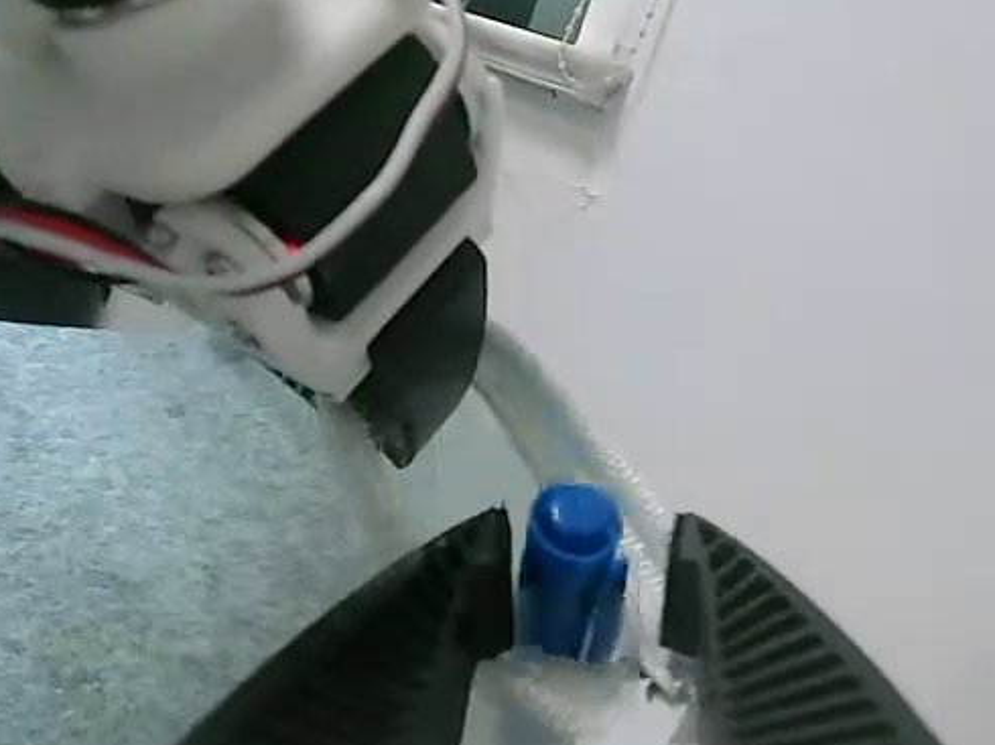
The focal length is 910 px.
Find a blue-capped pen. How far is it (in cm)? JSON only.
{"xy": [577, 567], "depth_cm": 12.3}
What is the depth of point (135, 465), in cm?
46.2
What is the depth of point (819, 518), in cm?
53.6
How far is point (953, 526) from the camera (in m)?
0.485
